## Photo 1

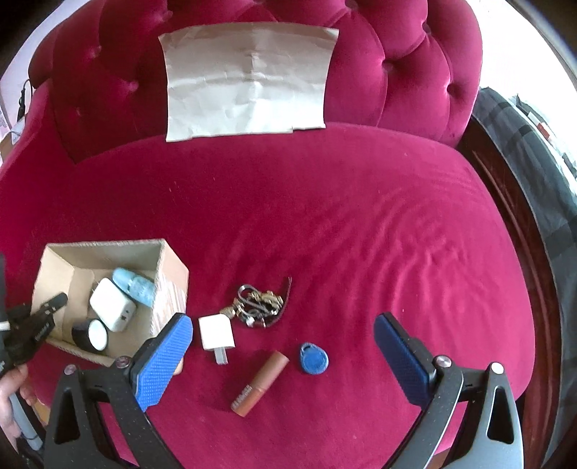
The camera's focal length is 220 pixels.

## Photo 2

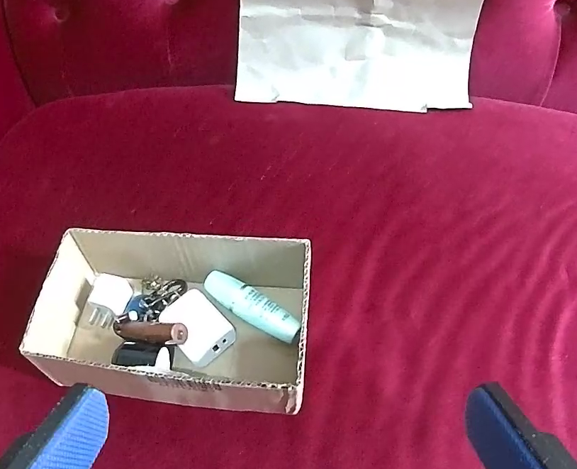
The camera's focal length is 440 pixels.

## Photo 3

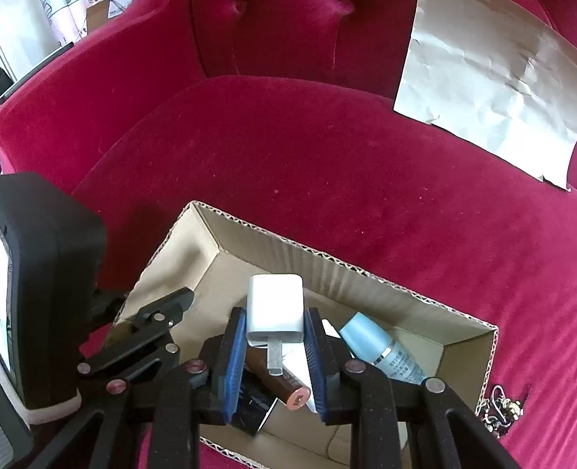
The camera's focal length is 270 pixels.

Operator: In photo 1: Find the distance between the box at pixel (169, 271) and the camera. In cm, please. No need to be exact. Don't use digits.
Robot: Eighteen centimetres.
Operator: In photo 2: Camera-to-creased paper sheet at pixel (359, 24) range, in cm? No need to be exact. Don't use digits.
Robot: Fifty-one centimetres.
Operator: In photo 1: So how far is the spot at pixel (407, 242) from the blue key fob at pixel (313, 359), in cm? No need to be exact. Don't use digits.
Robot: Seventeen centimetres.
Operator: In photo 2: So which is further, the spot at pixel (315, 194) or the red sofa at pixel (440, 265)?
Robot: The spot at pixel (315, 194).
